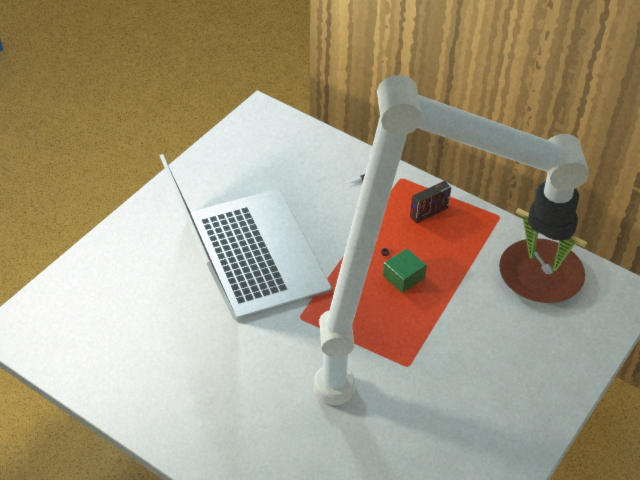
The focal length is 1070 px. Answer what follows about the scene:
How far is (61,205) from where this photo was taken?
340.4 cm

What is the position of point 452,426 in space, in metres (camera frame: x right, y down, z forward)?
(0.258, 0.363, 2.078)

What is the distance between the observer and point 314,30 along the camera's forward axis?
285.8 cm

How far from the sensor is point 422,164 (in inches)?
115.27

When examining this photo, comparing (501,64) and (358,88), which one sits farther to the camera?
(358,88)

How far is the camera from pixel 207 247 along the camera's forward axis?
2367 mm

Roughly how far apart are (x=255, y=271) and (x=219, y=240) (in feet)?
0.40

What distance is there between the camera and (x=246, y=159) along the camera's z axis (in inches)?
101.48

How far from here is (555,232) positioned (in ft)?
5.79

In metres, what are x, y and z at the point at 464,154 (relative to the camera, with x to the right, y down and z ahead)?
(0.380, -0.225, 2.806)

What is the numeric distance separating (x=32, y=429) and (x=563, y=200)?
1709 millimetres

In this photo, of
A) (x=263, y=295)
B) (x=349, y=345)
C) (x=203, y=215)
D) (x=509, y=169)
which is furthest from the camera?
(x=509, y=169)

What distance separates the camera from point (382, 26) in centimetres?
269.9

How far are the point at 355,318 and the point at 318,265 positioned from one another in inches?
6.22

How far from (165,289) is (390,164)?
0.82m

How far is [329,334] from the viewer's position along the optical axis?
6.436ft

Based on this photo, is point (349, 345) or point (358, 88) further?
point (358, 88)

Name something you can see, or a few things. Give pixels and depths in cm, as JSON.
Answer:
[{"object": "box", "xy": [404, 270], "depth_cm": 228.6}, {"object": "plate", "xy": [532, 276], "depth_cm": 233.5}]
